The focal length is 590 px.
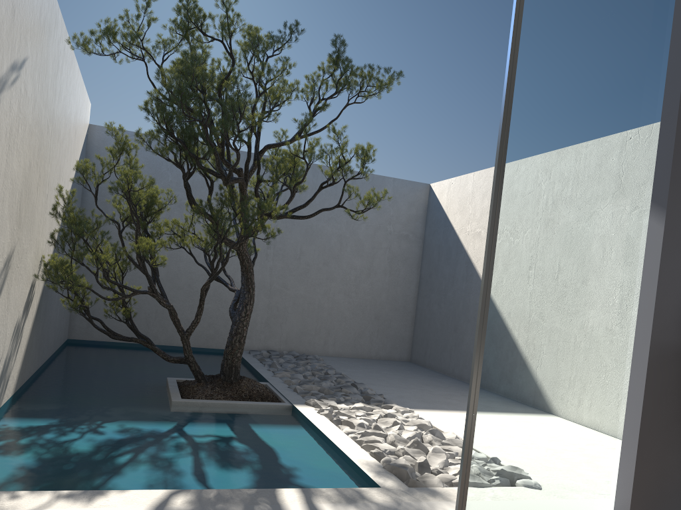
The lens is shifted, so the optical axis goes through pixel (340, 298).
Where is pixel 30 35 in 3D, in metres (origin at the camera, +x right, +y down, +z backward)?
(-1.96, -1.66, -3.72)

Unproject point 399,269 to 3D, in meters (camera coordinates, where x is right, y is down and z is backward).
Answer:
(0.89, -0.43, -8.94)

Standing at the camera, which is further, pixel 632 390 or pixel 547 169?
pixel 632 390

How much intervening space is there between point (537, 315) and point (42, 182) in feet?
12.9

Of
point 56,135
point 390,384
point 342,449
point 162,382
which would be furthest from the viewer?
point 390,384

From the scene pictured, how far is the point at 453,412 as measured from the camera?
5.47 metres

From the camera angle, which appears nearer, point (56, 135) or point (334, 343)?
point (56, 135)

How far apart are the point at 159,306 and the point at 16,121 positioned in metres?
4.46

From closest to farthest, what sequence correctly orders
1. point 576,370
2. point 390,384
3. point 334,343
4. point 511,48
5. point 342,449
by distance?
point 511,48
point 576,370
point 342,449
point 390,384
point 334,343

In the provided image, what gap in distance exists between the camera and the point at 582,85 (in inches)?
110

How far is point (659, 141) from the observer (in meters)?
2.93

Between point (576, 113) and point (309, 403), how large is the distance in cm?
323

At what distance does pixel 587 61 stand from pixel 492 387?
5.29 ft

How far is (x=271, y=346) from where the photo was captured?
838 cm

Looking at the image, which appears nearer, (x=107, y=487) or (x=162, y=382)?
(x=107, y=487)

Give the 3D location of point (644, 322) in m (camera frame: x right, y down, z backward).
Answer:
(1.50, 0.12, -2.91)

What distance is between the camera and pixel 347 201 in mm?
8612

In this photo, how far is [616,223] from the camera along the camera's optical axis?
114 inches

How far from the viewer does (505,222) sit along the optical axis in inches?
106

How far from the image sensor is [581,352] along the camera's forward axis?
2881 mm

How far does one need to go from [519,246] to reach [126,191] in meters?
3.01

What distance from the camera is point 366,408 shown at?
5.10 metres

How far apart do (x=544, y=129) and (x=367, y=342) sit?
20.7 ft
